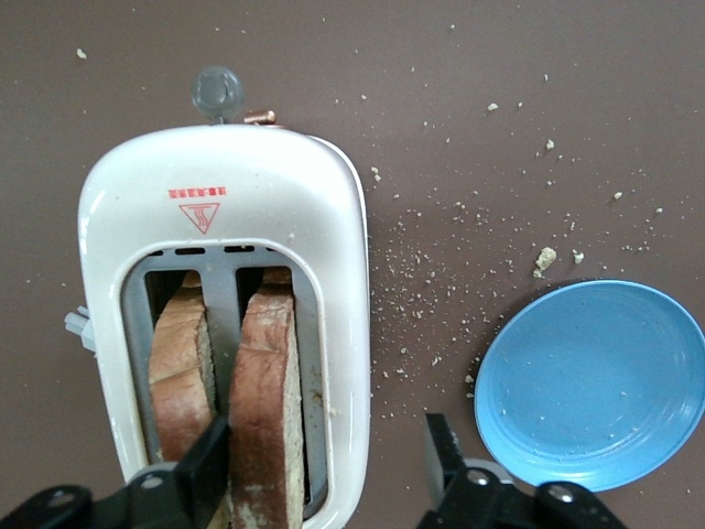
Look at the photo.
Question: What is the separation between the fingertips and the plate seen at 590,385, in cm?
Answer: 30.6 centimeters

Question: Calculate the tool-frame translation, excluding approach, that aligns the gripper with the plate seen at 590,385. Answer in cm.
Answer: right 21.8 centimeters, then down 5.9 centimeters

